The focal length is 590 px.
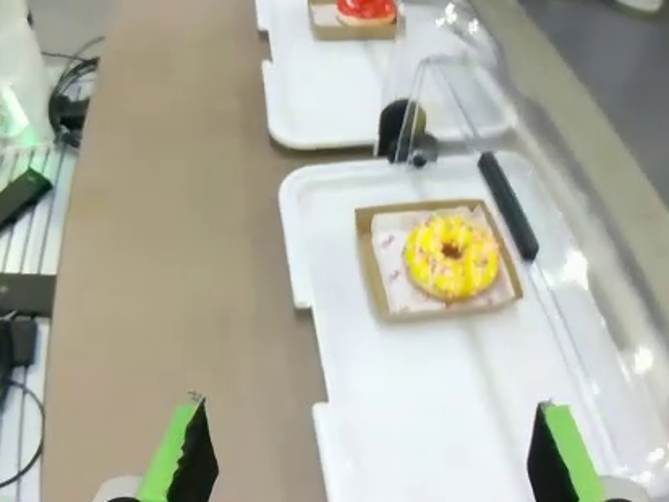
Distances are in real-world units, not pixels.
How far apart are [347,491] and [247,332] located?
0.180 m

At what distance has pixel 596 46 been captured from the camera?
2.519 m

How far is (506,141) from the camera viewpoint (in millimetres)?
462

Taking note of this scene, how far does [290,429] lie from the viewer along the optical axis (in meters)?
0.481

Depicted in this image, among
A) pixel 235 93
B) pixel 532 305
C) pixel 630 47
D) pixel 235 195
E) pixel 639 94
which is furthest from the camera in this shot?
pixel 630 47

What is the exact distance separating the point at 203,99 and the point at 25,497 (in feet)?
1.783

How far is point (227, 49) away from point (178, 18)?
139 mm

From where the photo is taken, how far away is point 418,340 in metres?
0.534

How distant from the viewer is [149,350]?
523 millimetres

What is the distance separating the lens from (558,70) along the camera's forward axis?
7.567ft

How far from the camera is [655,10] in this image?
9.272 feet

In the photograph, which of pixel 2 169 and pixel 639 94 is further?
pixel 639 94

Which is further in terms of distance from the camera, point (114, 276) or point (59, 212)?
point (59, 212)

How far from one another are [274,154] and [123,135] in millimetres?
200

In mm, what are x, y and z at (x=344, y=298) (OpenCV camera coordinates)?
(9, 46, 559)

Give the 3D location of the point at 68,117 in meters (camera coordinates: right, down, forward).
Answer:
(-0.452, -0.226, 0.913)

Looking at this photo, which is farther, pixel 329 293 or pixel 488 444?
pixel 329 293

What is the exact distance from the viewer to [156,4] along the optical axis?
92.3 cm

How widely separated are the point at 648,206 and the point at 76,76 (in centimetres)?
181.4

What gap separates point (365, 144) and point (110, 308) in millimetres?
350

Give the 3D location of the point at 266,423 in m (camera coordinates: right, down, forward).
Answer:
(-0.058, 0.147, 0.484)

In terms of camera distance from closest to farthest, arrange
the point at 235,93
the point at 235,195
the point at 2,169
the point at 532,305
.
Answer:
the point at 532,305 < the point at 235,195 < the point at 235,93 < the point at 2,169

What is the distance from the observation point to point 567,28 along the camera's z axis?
261.5cm
